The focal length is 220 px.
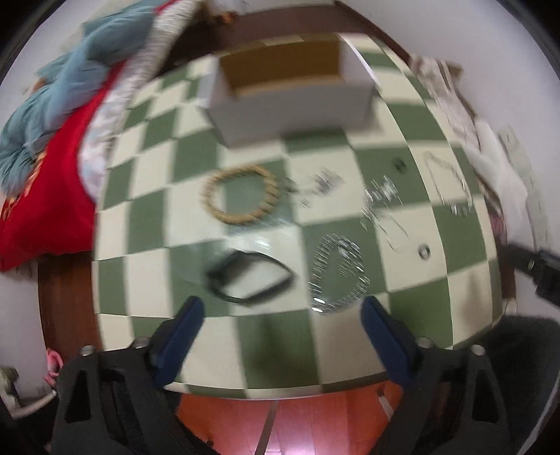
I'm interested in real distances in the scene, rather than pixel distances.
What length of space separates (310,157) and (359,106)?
3.19 inches

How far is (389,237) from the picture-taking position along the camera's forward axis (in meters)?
0.190

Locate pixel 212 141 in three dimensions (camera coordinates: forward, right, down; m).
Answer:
(0.242, -0.088, -0.122)

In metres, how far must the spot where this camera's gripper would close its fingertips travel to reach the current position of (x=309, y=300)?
0.066

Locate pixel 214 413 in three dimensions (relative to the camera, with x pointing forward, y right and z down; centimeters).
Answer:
(58.0, -25.6, 66.8)

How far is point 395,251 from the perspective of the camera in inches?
7.32

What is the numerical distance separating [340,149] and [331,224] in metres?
0.087

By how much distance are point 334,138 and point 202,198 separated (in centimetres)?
16.3

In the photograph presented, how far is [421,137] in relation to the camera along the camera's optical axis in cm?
20.7

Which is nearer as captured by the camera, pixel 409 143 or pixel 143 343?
pixel 143 343

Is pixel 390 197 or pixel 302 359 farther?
pixel 390 197

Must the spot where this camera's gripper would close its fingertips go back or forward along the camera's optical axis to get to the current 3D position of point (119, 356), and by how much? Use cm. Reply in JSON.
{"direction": "back", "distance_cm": 7.6}

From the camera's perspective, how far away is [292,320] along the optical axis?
186mm

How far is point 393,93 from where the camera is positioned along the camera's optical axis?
227 millimetres

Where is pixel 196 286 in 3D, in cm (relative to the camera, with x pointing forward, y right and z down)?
(20.4, -8.7, 5.0)

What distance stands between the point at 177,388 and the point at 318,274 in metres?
0.208

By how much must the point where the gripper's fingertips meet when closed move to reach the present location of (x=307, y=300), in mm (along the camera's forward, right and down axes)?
(57, 23, 22)

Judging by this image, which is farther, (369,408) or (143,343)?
(369,408)

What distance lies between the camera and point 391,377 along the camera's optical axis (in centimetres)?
6.5

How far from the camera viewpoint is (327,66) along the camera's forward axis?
20.4cm

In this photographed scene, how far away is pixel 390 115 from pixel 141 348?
32.2 centimetres

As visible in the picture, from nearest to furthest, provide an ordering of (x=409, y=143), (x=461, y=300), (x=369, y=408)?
(x=461, y=300), (x=409, y=143), (x=369, y=408)

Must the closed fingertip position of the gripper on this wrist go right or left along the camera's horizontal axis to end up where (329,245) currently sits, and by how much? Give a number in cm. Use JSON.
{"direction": "right", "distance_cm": 4.4}

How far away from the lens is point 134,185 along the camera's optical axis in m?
0.248

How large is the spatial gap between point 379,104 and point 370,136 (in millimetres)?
67

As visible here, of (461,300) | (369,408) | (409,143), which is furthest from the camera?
(369,408)

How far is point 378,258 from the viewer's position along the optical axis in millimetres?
187
